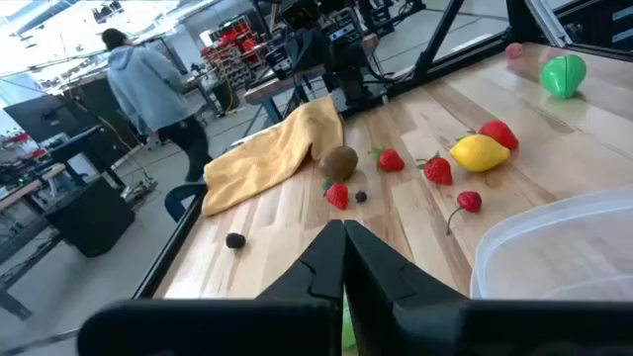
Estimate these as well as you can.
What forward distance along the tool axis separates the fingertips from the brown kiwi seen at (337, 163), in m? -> 0.368 m
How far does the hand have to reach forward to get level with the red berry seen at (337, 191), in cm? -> 30.4 cm
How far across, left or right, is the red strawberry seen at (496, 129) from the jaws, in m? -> right: 0.202 m
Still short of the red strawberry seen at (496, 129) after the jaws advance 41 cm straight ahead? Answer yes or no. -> no
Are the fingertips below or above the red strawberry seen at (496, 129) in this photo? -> below
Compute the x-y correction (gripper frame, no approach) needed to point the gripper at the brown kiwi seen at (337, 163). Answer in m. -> right: 0.016 m, down: 0.086 m
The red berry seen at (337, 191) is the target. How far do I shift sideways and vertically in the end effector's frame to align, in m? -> right: 0.014 m, down: 0.105 m
